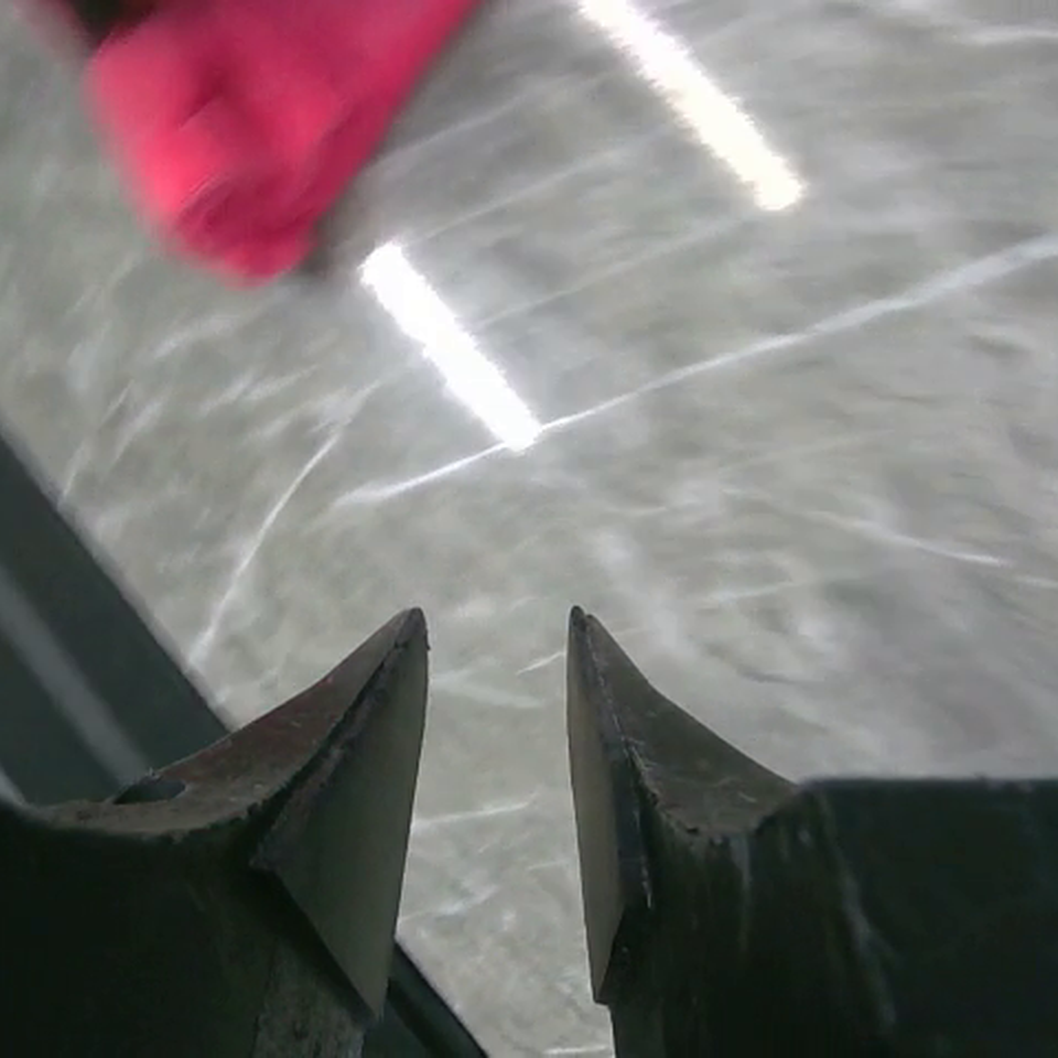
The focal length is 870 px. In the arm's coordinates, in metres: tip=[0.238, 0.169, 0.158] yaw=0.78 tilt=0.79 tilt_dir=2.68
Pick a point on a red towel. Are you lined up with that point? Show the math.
Red towel: at (239, 109)
Going straight down, the gripper lands at: (655, 520)
Error right in the picture: about -0.126 m
Error up in the picture: about 0.132 m
Picture right, in the arm's axes = (cos(yaw), sin(yaw)) = (cos(0.78), sin(0.78)) = (0.711, 0.703)
Picture up, in the arm's axes = (-sin(yaw), cos(yaw)) = (-0.703, 0.711)
Move = error right * picture right + error up * picture up = -0.126 * (0.711, 0.703) + 0.132 * (-0.703, 0.711) = (-0.182, 0.005) m
New position = tip + move = (0.238, 0.169) + (-0.182, 0.005) = (0.056, 0.174) m
Length of the move = sqrt((-0.182)^2 + 0.005^2) = 0.182 m
Lined up (within 0.02 m)? 0.182 >= 0.02, so no
